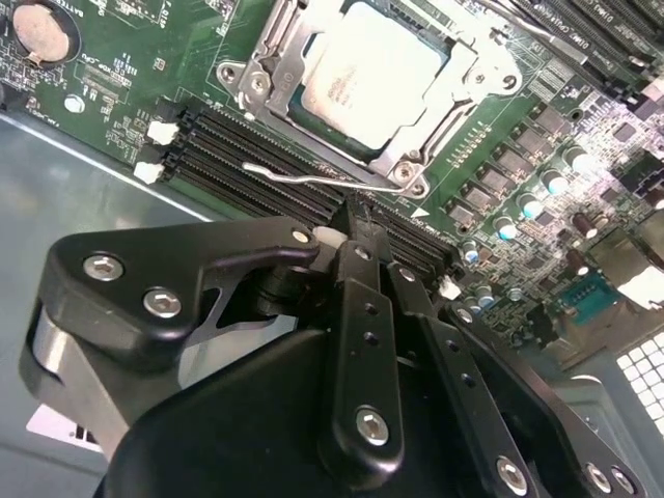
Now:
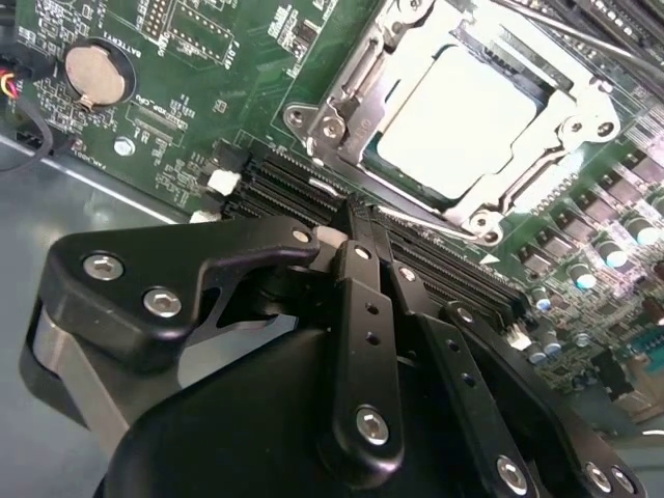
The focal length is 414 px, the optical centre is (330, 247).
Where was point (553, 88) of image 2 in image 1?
[455, 41]
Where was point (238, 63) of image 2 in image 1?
[171, 22]
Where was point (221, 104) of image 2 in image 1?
[160, 62]
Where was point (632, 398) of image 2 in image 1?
[559, 347]
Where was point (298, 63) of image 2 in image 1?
[225, 22]
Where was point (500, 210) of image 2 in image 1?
[422, 161]
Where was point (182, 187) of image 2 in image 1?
[130, 143]
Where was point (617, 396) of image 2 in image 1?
[545, 345]
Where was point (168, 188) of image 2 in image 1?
[118, 145]
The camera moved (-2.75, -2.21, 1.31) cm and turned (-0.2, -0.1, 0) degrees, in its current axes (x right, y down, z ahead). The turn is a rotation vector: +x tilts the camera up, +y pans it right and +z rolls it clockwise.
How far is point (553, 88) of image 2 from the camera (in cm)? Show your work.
Same point in image 1: (455, 41)
Lens distortion: small
With the camera's turn undone = (455, 41) rotated by (0.2, 0.1, 0) degrees = (456, 39)
Parallax in x = 456 − 553 = -97 px
Pixels from centre = 456 − 330 = 126 px
Depth = (focal length × move right − pixels from centre × move ahead) ÷ parallax = (414 × (-2.75) − 126 × 1.31) ÷ (-97) = (-1138.5 − 165.06) ÷ (-97) = -1303.56 ÷ (-97) = 13.4 cm
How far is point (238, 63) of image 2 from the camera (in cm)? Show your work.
Same point in image 1: (171, 22)
Lens distortion: small
With the camera's turn undone = (171, 22) rotated by (0.2, 0.1, 0) degrees = (172, 20)
Parallax in x = 172 − 238 = -66 px
Pixels from centre = 172 − 330 = -158 px
Depth = (focal length × move right − pixels from centre × move ahead) ÷ parallax = (414 × (-2.75) − (-158) × 1.31) ÷ (-66) = (-1138.5 − (-206.98)) ÷ (-66) = -931.52 ÷ (-66) = 14.1 cm
